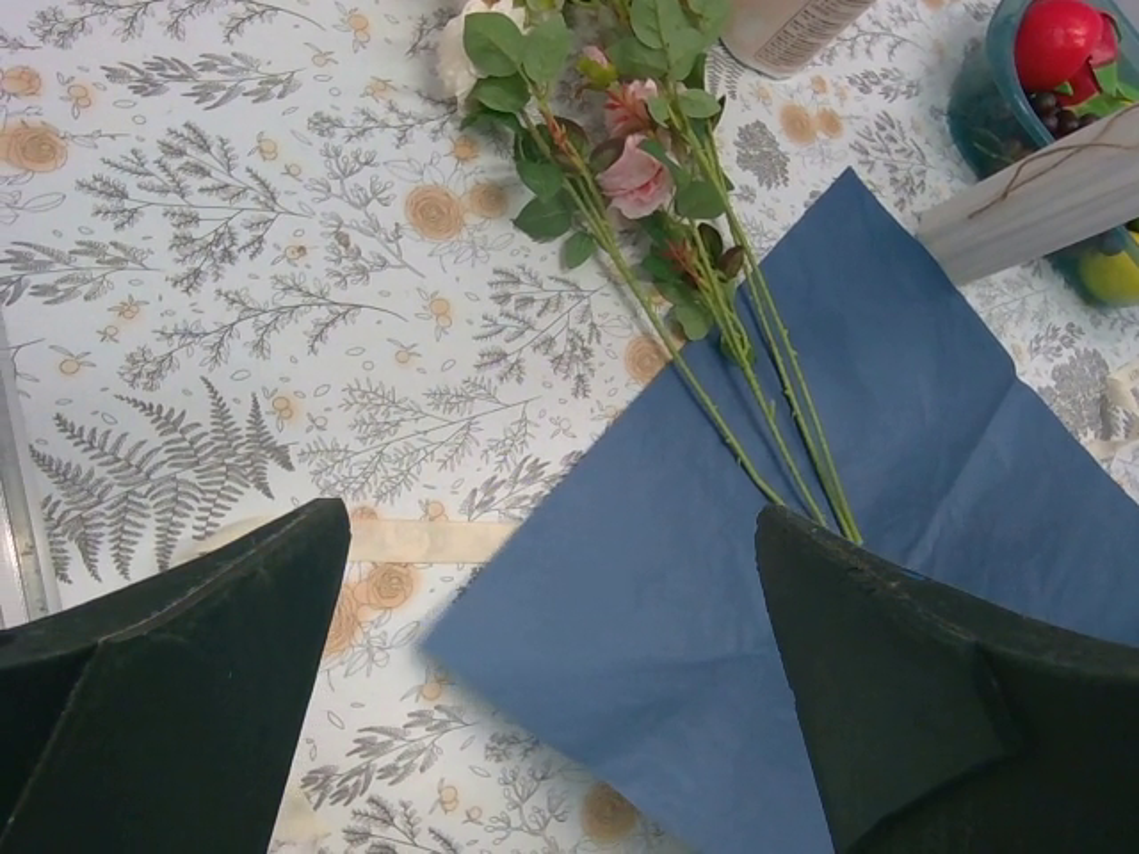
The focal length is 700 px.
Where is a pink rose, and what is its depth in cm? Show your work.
Location: (638, 182)
Edges: (620, 159), (654, 209)
Span in the image = sqrt((654 - 620)**2 + (209 - 159)**2) = 60 px
Physical span ~ 4.1 cm
Distance from the camera = focal length * physical span / span in the image = 700 * 4.1 / 60 = 47.8 cm
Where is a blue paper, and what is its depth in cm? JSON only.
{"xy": [614, 630], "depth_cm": 46.2}
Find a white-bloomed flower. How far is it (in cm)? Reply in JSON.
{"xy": [456, 70], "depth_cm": 45.6}
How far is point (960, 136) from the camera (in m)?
0.71
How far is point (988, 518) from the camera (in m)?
0.63
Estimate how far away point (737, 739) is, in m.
0.47
